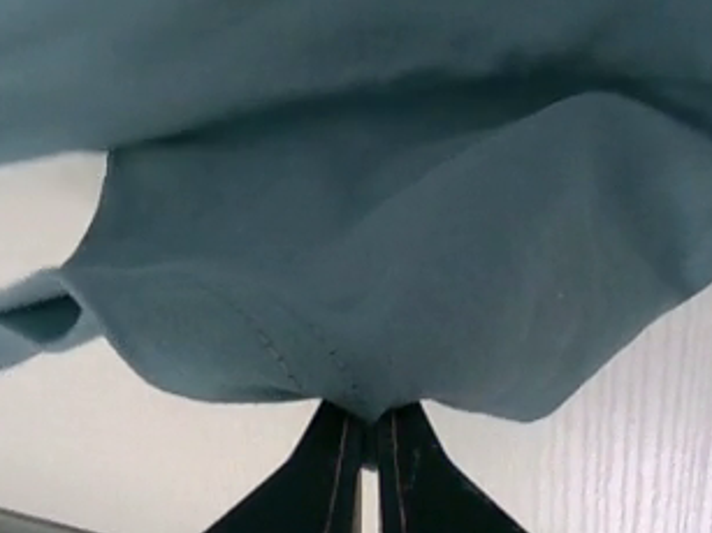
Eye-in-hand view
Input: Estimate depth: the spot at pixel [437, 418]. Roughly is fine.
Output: 31 cm
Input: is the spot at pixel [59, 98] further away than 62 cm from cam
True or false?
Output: false
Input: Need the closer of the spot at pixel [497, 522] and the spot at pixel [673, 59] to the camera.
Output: the spot at pixel [497, 522]
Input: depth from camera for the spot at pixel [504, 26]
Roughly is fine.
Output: 23 cm
